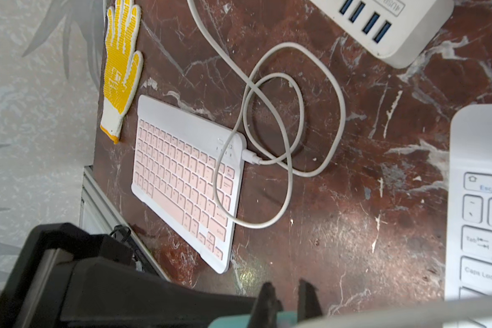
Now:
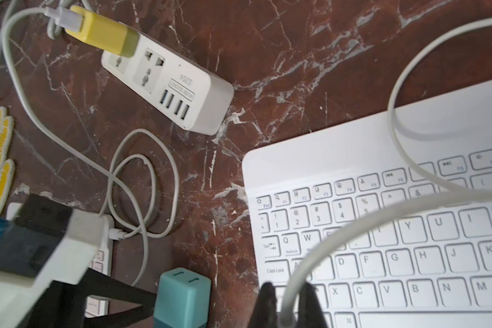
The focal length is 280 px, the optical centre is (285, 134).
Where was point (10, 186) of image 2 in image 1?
[139, 78]
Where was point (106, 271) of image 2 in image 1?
[236, 190]
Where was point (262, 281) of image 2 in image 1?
[452, 279]
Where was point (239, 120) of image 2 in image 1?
[455, 54]
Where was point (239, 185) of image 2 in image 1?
[435, 146]
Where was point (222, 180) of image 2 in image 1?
[404, 133]
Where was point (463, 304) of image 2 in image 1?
out of view
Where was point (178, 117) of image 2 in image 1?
[369, 38]
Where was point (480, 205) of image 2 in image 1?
out of view
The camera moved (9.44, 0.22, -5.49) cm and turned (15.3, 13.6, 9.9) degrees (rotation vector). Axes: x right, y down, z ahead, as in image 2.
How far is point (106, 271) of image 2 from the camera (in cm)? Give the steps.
Same point in image 1: (236, 190)
Lens distortion: small, but non-square pixels can throw off triangulation
Depth by eye ≈ 30.2 cm
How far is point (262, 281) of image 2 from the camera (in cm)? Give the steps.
Same point in image 1: (452, 279)
Lens distortion: small, but non-square pixels can throw off triangulation
Depth by eye ≈ 21.9 cm
